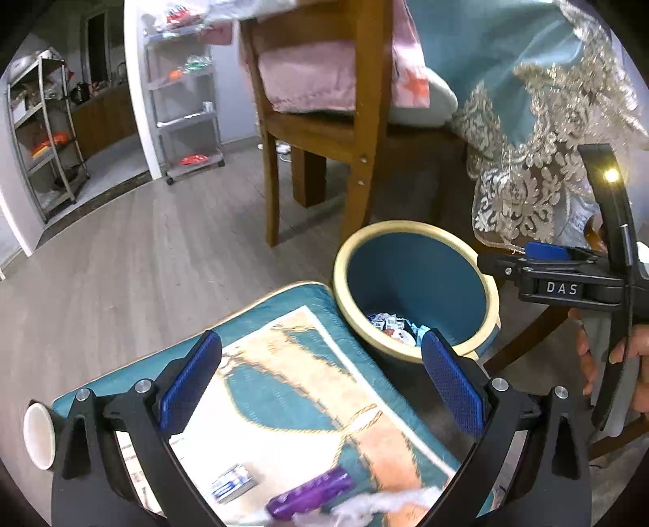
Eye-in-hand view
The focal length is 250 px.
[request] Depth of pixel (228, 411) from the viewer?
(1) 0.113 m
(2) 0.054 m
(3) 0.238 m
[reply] (3)
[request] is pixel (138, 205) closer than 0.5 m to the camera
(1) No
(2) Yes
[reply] (1)
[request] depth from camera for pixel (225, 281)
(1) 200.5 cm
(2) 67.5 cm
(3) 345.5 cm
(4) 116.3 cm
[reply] (2)
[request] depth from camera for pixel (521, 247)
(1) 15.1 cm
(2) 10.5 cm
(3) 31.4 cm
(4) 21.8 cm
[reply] (3)
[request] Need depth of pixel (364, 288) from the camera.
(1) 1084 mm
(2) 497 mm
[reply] (2)
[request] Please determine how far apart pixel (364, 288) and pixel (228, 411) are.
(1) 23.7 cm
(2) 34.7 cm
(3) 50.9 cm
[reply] (2)
